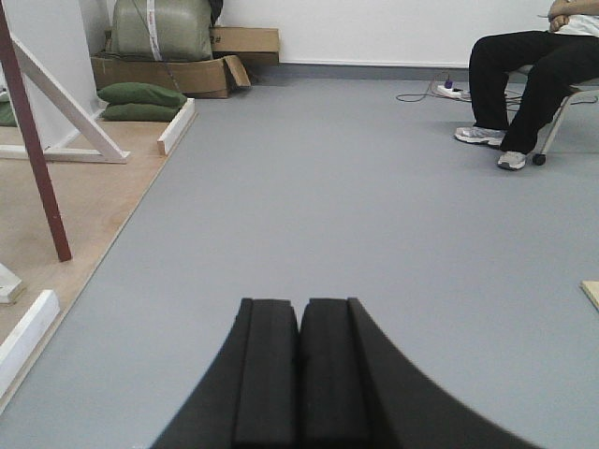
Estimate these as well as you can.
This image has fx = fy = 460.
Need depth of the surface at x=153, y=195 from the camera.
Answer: 200.3 centimeters
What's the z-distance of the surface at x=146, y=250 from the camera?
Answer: 166.7 centimeters
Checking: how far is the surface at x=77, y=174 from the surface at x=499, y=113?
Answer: 213.1 centimeters
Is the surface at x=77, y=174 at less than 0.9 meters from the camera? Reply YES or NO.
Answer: NO
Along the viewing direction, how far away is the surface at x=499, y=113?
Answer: 248.0 centimeters
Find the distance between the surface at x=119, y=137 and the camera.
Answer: 248.7 centimeters
